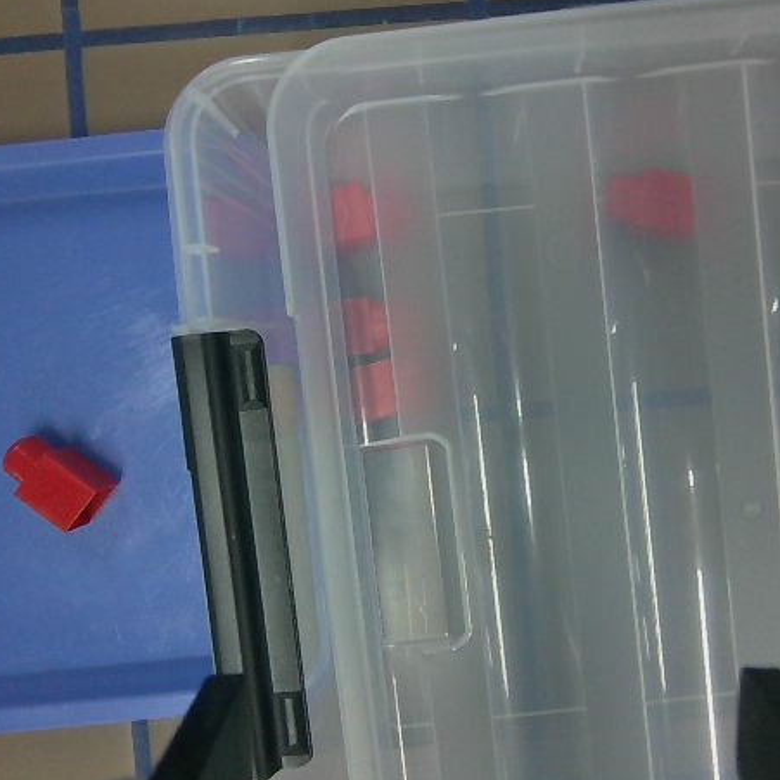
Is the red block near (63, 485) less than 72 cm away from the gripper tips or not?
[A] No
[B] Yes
[B]
